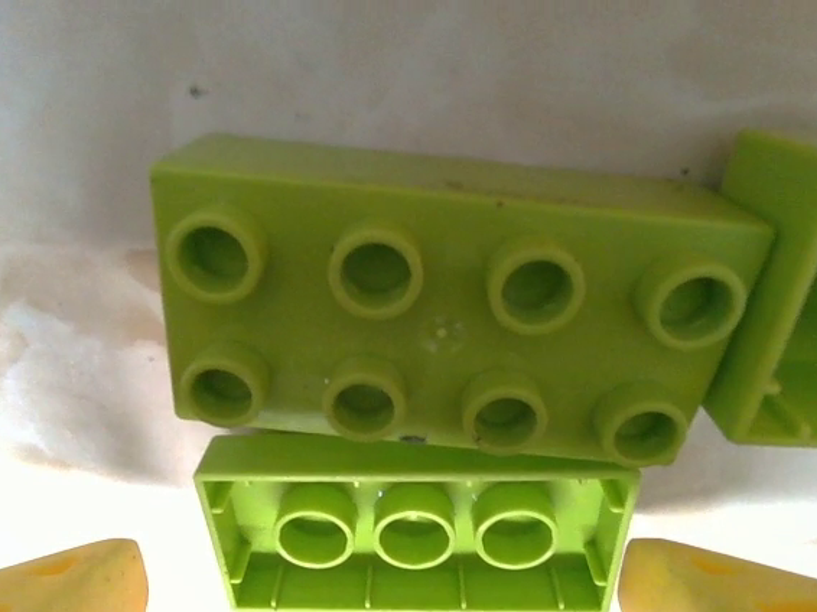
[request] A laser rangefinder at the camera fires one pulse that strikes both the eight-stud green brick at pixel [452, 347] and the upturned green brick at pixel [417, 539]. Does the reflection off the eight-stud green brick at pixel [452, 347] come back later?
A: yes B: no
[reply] B
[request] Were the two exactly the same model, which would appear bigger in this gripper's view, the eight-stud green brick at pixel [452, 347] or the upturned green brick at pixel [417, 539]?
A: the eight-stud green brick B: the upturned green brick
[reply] A
